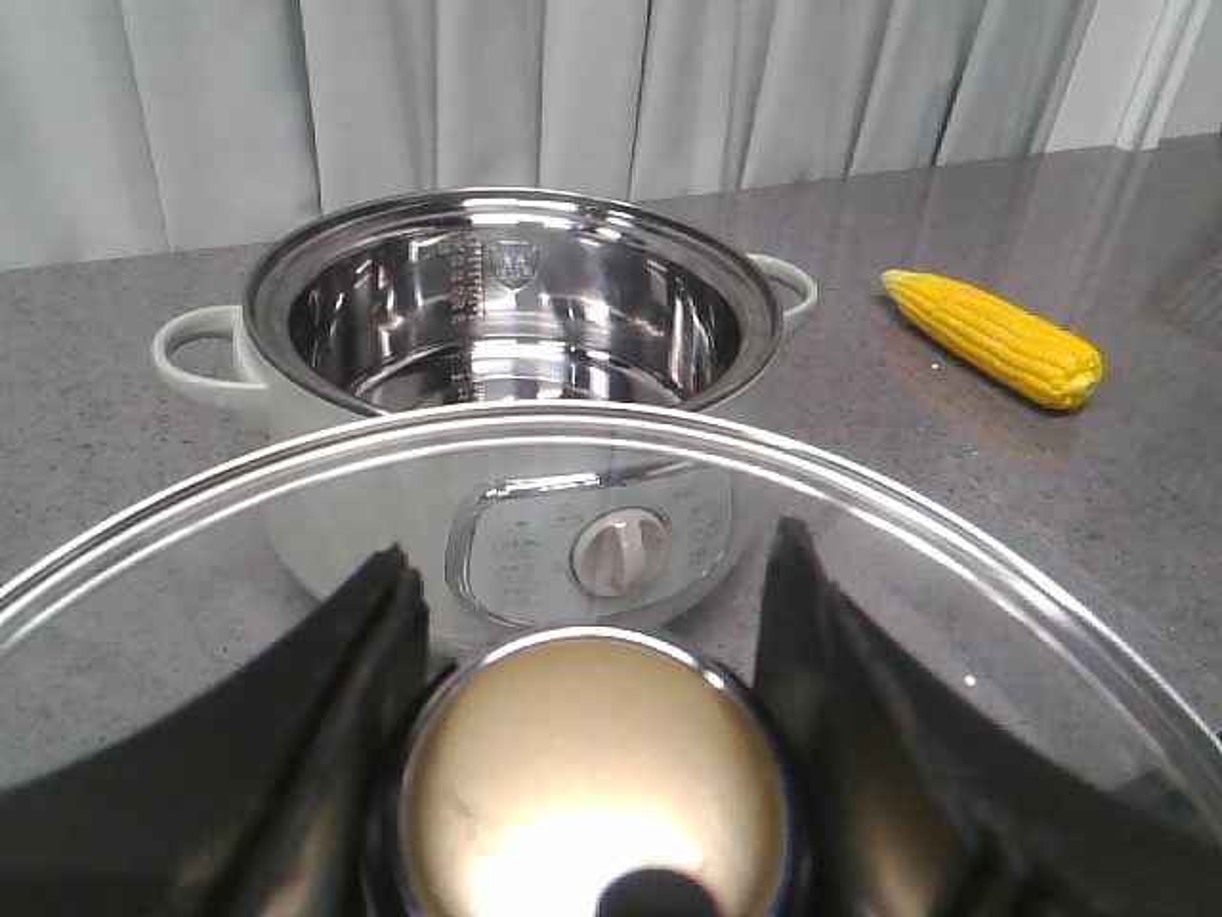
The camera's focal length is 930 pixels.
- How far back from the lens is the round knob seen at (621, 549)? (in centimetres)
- 34.7 cm or so.
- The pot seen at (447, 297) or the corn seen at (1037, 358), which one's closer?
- I'd say the pot.
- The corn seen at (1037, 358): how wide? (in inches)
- 1.9 in
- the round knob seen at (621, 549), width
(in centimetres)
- Maybe 3.8 cm.
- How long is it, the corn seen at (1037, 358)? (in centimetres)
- I'd say 17.7 cm.
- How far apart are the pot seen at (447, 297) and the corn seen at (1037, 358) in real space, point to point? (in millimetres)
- Close to 380 mm.
